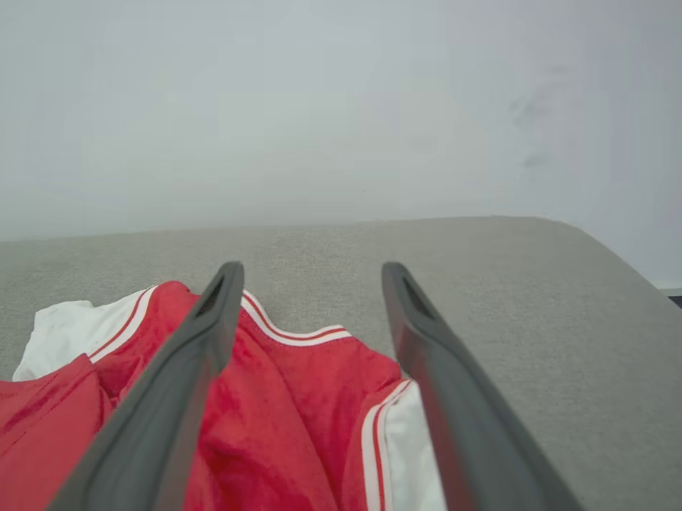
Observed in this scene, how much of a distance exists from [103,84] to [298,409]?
2.048 feet

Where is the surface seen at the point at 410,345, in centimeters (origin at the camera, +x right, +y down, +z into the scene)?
(1.6, 2.1, 8.5)

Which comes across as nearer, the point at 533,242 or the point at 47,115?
the point at 533,242

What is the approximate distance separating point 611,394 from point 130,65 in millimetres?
730

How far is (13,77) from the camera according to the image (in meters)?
0.523

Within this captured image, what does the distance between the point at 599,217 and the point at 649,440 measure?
58.3cm

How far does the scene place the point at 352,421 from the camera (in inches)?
8.91

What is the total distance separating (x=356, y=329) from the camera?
0.305m

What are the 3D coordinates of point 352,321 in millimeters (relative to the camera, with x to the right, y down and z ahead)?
(9, 59, 313)

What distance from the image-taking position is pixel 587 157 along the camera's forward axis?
2.091ft

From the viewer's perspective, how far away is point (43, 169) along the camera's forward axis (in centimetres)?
60.7

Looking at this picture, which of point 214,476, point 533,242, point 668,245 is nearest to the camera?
point 214,476

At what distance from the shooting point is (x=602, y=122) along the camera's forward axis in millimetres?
608

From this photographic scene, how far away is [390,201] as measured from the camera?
667 millimetres

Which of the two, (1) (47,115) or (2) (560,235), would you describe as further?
(1) (47,115)

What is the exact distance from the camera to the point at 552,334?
306 mm

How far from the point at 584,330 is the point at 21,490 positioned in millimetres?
407

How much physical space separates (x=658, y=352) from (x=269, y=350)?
314 millimetres

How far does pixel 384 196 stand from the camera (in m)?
0.662

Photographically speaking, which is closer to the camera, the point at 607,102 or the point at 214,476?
the point at 214,476

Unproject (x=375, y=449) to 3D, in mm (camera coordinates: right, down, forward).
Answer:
(19, 110, 199)

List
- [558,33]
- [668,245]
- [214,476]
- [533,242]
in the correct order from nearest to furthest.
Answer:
[214,476] < [533,242] < [558,33] < [668,245]

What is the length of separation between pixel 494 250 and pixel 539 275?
5.7 cm
